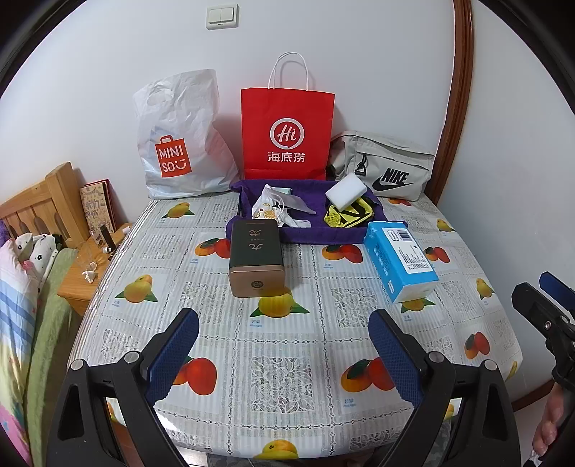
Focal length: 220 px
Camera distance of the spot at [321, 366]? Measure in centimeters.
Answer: Roughly 26.3 cm.
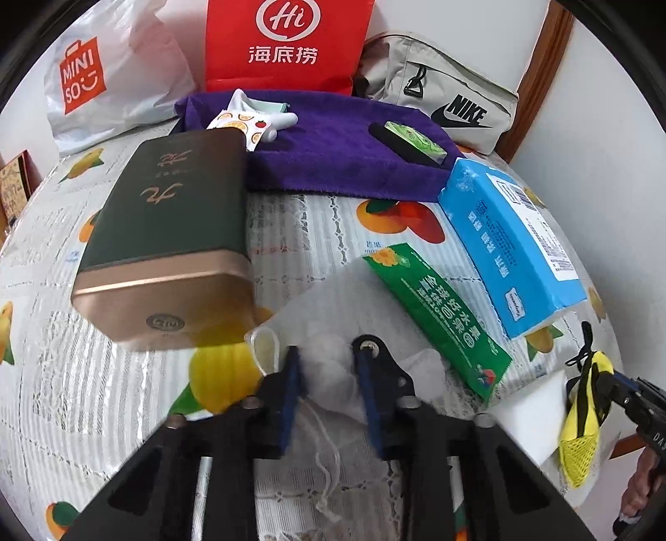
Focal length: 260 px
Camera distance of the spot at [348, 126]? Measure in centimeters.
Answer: Roughly 29.4 cm.
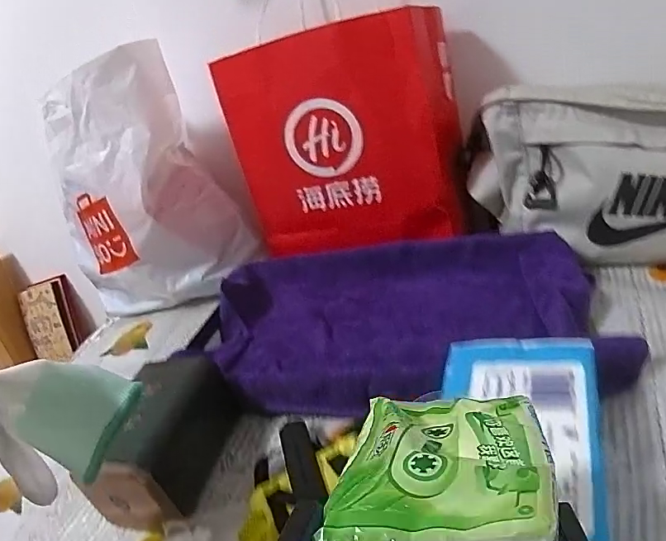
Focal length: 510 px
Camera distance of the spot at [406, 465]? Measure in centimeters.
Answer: Roughly 10.9 cm.
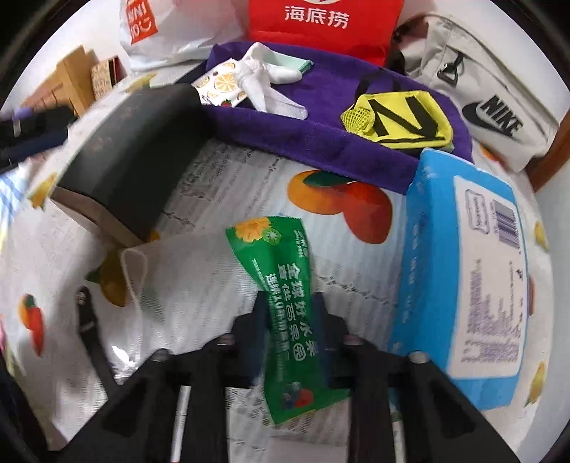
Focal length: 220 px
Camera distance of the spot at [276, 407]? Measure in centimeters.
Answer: Roughly 9.6 cm.
